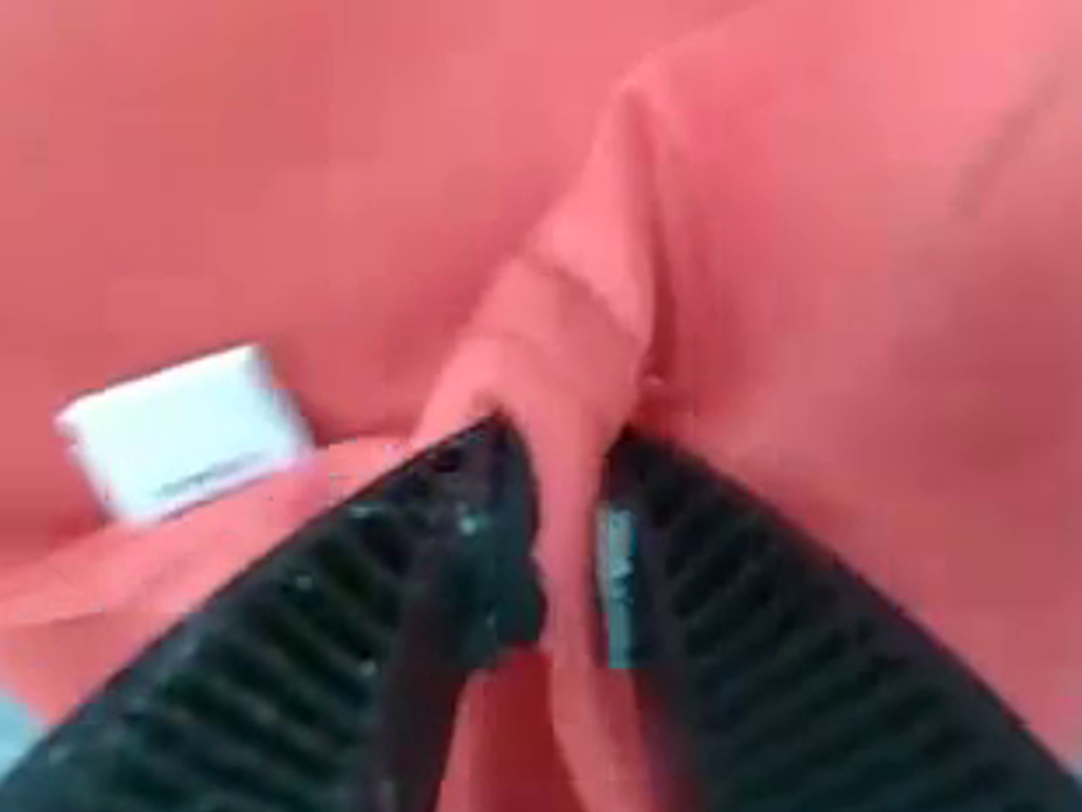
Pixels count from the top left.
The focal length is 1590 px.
Give me a length estimate for the small white label. 0.022 meters
What's the depth of the red shirt in this frame? 0.148 meters
How wide is the small white label where the fingers would close on it? 0.014 meters
What's the depth to the small white label? 0.157 meters
